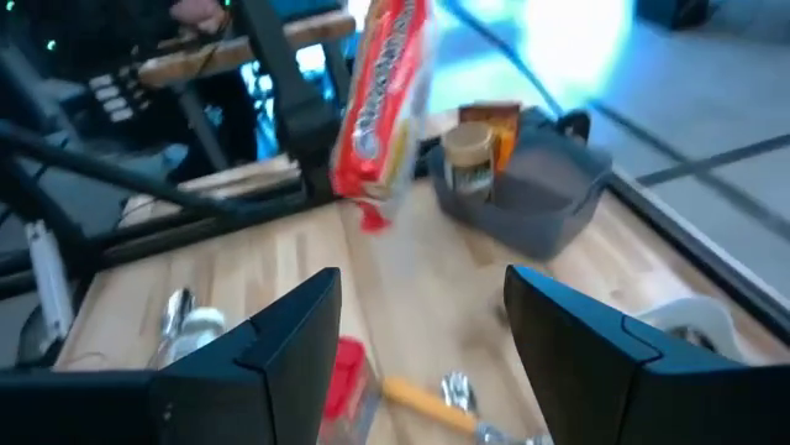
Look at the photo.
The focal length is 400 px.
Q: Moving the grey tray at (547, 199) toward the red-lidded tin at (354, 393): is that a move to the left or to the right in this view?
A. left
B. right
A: A.
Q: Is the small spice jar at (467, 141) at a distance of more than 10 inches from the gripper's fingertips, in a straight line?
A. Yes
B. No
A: A.
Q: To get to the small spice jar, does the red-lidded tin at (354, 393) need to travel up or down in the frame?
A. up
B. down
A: A.
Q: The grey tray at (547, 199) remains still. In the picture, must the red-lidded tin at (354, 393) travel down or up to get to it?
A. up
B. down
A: A.
